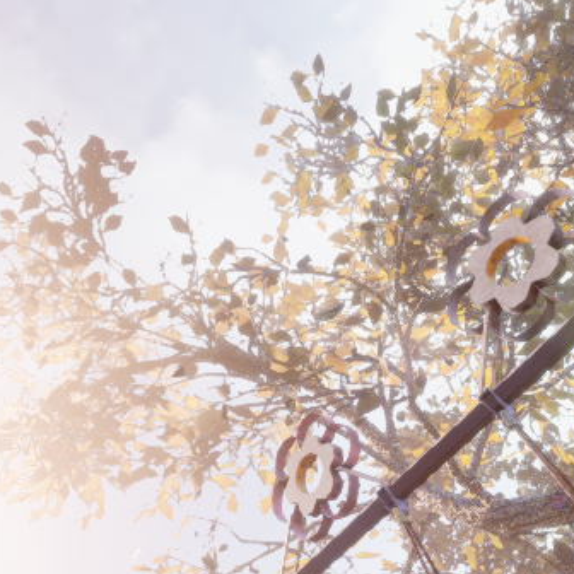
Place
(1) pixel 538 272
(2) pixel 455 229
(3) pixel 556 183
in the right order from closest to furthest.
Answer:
(1) pixel 538 272, (2) pixel 455 229, (3) pixel 556 183

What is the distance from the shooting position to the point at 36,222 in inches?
687

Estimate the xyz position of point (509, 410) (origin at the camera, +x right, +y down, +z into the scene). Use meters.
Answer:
(1.48, 0.84, 3.54)

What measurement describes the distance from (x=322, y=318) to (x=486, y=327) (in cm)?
174

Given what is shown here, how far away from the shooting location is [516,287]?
3.88 m

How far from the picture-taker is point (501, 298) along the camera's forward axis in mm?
3946

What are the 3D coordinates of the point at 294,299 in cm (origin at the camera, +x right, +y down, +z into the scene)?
(29, 66, 2113)

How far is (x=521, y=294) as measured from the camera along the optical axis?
150 inches

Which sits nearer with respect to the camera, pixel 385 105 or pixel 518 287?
pixel 518 287

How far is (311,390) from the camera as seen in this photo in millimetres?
21484

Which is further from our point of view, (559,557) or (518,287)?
(559,557)

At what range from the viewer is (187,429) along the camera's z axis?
20669 mm

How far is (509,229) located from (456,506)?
45.2 ft

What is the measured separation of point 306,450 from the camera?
16.4 feet

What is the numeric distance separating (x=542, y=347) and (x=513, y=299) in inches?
18.4

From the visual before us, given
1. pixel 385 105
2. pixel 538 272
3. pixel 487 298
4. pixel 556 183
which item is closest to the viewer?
pixel 538 272

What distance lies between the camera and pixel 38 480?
20759mm

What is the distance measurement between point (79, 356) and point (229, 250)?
1022 centimetres

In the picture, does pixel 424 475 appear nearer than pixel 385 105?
Yes

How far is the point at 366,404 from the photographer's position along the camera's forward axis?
51.4 feet

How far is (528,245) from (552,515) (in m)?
7.74

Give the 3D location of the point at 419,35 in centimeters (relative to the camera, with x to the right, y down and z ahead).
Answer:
(740, -1360, 3353)

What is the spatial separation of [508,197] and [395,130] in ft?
31.8
